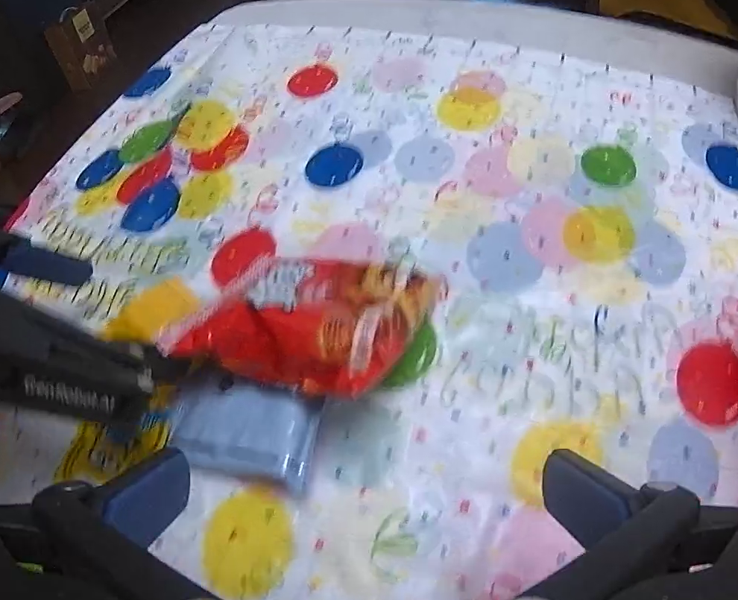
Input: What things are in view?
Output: snack packets, a patterned tablecloth, robot grippers
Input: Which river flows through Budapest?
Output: the Danube
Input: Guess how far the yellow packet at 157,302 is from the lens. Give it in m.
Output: Close to 0.268 m.
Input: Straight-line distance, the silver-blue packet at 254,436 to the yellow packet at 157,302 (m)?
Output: Estimated: 0.090 m.
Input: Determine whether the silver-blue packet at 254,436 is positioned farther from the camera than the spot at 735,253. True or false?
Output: false
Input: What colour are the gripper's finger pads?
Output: dark blue
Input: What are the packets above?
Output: a balloon-patterned tablecloth
